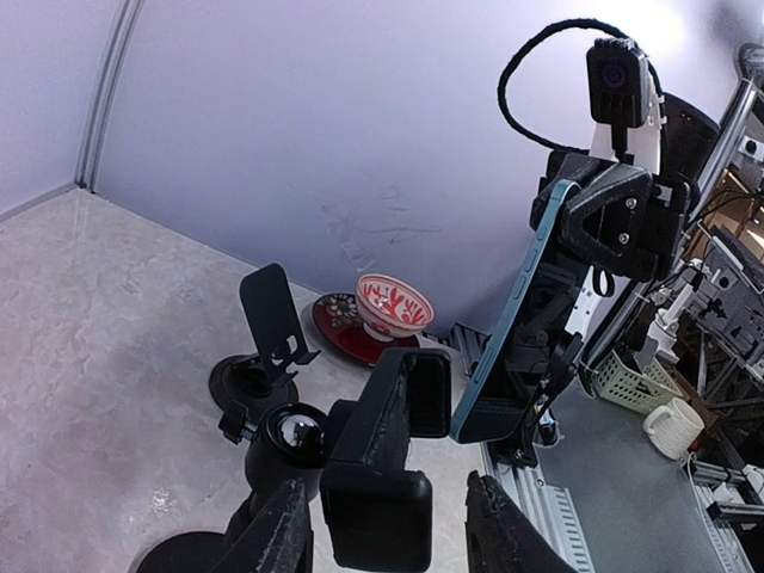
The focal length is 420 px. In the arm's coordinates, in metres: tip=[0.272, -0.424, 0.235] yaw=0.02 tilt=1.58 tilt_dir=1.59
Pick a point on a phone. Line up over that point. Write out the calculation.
Phone: pixel (511, 340)
Spot straight below the gripper: below the image
Gap right in the image ≈ 0.065 m
Gap up in the image ≈ 0.104 m
Image right, in the arm's axes = (cos(yaw), sin(yaw)) = (cos(0.02), sin(0.02)) = (1.000, 0.020)
Image up, in the arm's axes = (-sin(yaw), cos(yaw)) = (-0.020, 1.000)
Move = gap right · image right + gap up · image up = 0.065 · (1.000, 0.020) + 0.104 · (-0.020, 1.000) = (0.063, 0.105) m
Goal = tip + move = (0.272, -0.424) + (0.063, 0.105) = (0.335, -0.319) m
Distance to move = √(0.063² + 0.105²) = 0.122 m
Lined up before moving (within 0.02 m)? 0.122 ≥ 0.02, so no
